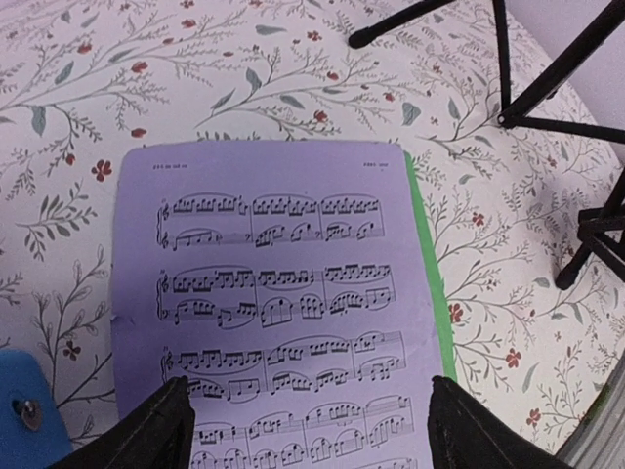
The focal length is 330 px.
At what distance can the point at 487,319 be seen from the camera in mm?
232

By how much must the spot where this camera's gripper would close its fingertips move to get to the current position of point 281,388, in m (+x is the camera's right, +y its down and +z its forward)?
(-0.017, 0.042, 0.089)

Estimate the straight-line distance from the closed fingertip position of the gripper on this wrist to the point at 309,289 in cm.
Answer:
11.5

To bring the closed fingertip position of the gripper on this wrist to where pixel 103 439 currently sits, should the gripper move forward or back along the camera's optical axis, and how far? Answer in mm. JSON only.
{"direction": "back", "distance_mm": 38}

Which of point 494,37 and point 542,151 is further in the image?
point 494,37

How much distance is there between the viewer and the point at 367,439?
0.181 metres

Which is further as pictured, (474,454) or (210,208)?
(210,208)

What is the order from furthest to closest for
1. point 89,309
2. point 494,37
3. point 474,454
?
point 494,37 → point 89,309 → point 474,454

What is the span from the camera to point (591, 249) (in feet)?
0.697

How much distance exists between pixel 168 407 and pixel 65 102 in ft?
0.871

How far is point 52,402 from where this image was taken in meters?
0.143

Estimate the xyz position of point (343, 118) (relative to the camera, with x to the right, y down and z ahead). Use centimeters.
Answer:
(2.8, -9.2, 26.5)

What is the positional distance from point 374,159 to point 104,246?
200 millimetres

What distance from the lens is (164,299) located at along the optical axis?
184 millimetres

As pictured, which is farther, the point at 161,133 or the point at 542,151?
the point at 542,151

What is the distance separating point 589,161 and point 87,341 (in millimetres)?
605

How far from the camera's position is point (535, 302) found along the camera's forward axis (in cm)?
24.9

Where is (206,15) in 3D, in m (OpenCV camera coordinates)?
(-0.105, -0.218, 0.279)

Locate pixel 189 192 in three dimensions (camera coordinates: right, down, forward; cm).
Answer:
(-7.9, -2.5, 21.0)

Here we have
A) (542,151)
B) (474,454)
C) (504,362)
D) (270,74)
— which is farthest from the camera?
(542,151)

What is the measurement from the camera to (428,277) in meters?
0.230

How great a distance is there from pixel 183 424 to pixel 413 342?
0.165 m

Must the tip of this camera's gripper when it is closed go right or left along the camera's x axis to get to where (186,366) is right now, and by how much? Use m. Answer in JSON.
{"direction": "left", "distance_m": 0.072}

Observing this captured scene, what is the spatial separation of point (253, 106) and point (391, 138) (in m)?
0.117

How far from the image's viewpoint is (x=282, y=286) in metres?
0.205

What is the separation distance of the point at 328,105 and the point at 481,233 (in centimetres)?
17.0

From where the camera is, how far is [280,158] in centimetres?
23.2
